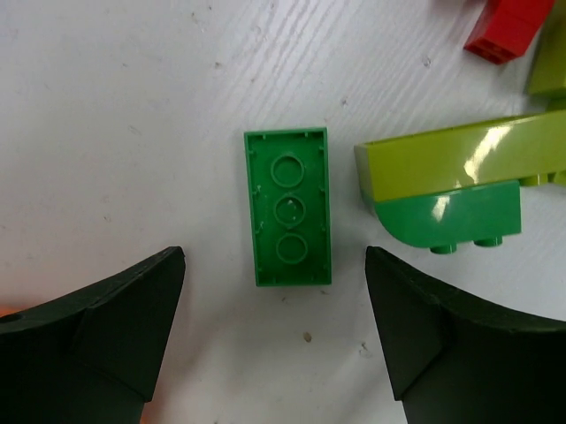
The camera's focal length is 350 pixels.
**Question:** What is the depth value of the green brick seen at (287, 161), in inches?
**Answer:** 5.4

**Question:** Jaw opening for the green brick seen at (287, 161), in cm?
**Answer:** 3.2

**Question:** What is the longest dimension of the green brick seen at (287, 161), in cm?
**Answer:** 6.4

